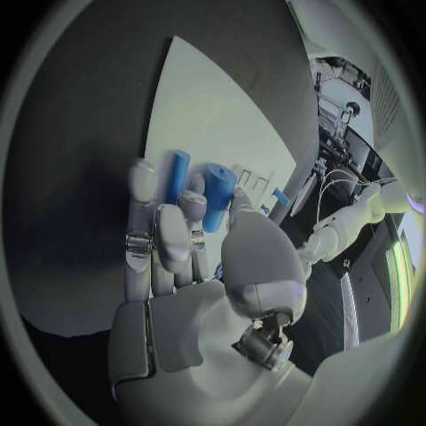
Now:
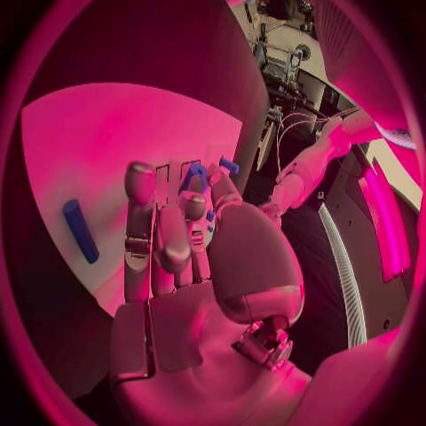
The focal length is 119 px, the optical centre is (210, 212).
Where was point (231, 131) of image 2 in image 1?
[287, 168]
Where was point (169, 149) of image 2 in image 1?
[248, 158]
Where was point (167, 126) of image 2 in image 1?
[253, 139]
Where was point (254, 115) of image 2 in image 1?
[305, 161]
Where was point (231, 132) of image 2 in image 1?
[286, 168]
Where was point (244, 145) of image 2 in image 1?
[291, 185]
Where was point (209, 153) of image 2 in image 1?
[270, 180]
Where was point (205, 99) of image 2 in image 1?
[279, 132]
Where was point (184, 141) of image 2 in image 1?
[258, 158]
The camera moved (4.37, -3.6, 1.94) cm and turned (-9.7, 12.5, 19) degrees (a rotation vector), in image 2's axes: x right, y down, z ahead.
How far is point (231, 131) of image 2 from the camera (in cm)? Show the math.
Same point in image 1: (287, 168)
Lens distortion: too large to triangulate
Depth ≈ 25.2 cm
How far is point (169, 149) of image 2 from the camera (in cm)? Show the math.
Same point in image 1: (248, 158)
Lens distortion: too large to triangulate
Depth ≈ 13.1 cm
